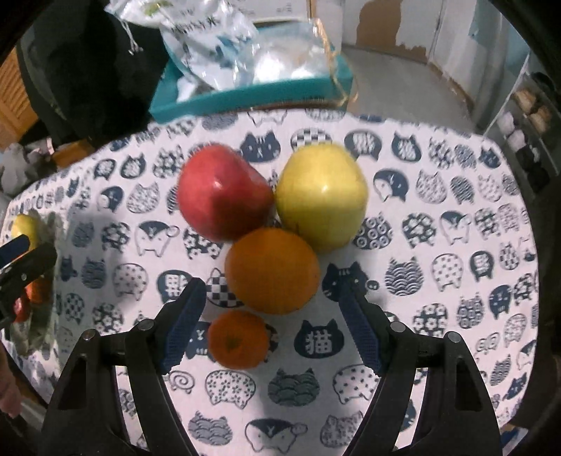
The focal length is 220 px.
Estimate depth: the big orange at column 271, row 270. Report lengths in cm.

12.1 centimetres

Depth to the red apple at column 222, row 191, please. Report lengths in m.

0.127 metres

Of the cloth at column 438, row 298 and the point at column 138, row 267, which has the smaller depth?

The cloth at column 438, row 298

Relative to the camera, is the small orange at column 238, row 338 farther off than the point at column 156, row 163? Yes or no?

No

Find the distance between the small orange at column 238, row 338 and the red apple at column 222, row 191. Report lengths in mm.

93 millimetres

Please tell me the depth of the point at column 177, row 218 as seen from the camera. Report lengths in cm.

19.7 centimetres

